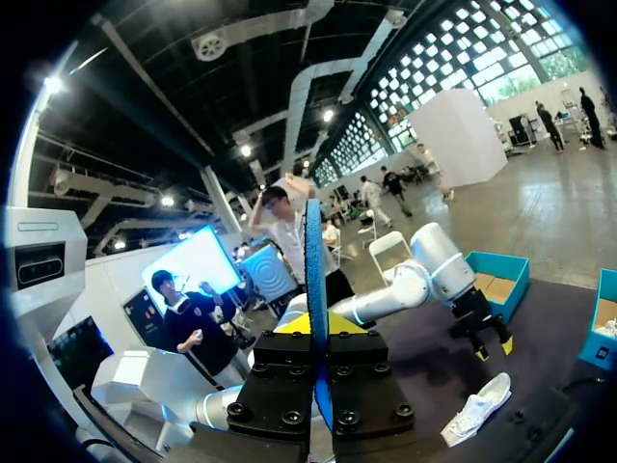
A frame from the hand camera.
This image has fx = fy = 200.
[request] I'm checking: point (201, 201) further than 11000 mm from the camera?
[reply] No.
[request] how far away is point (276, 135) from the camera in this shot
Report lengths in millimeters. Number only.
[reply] 6646
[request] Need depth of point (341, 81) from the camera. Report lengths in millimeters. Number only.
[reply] 5116
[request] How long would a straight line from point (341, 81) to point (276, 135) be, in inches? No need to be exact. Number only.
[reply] 120
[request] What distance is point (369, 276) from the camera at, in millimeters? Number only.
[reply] 3422
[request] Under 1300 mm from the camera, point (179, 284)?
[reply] No.
